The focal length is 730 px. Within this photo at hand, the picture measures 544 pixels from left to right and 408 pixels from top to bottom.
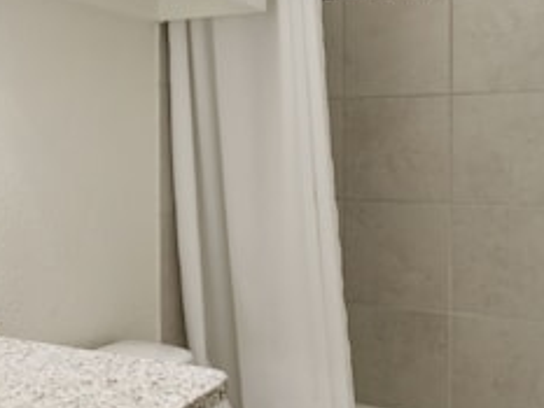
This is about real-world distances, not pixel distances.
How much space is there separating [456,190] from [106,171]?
1078 mm

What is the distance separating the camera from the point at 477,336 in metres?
2.22

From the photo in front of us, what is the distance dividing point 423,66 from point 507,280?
639 millimetres

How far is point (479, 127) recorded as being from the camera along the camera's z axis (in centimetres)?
215

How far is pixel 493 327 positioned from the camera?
2201mm

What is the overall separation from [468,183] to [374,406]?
72cm

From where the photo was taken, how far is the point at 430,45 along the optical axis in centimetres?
218

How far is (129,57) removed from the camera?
5.34ft

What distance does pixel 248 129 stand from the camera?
1.68 meters

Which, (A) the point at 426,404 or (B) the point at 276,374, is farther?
(A) the point at 426,404

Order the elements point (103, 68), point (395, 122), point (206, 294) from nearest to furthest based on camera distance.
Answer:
point (103, 68), point (206, 294), point (395, 122)

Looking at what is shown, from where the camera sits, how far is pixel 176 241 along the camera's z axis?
6.08 feet

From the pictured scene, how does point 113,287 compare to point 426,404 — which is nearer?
point 113,287

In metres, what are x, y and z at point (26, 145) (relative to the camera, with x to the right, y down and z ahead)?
(-0.45, -0.11, 1.30)

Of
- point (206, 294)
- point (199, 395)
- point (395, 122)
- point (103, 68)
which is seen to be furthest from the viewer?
point (395, 122)

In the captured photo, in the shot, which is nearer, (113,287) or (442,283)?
(113,287)

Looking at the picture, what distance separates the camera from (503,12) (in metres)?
2.10

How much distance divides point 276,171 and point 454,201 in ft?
2.43

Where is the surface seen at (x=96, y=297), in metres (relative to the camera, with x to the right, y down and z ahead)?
(-0.38, 0.20, 1.56)

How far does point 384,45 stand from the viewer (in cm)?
223

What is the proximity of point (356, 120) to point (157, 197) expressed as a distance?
766mm

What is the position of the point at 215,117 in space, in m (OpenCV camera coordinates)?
(-0.14, -0.21, 1.74)

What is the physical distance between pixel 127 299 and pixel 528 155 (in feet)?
3.81
